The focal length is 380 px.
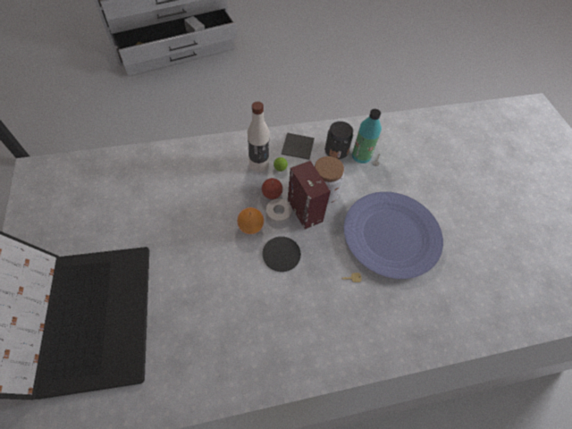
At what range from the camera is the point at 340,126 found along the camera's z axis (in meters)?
1.113

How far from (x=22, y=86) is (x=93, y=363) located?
207.7 centimetres

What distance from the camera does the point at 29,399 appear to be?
0.771 m

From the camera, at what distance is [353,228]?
1.030m

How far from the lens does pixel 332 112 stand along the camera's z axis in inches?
86.99

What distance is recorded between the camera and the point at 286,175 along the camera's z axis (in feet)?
3.707

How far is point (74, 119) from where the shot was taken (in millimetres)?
2090

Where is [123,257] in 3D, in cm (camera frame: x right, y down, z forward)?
(-40.9, 10.9, 95.5)

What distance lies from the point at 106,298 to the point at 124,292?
0.041 metres

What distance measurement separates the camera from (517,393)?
57.07 inches

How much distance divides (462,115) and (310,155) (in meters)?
0.566

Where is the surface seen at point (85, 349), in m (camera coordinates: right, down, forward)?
(-0.443, 0.297, 0.837)

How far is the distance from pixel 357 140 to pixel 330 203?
206mm

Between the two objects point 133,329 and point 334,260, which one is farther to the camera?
point 334,260

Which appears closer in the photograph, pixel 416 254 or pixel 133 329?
pixel 133 329

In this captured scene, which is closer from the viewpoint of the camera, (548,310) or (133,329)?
(133,329)

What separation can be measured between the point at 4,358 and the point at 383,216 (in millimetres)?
932

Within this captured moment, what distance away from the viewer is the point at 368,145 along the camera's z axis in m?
1.096

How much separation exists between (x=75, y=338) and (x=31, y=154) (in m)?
1.504

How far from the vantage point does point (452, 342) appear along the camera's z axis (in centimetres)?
89.2

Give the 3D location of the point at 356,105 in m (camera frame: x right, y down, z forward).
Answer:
(0.416, -0.644, 2.246)
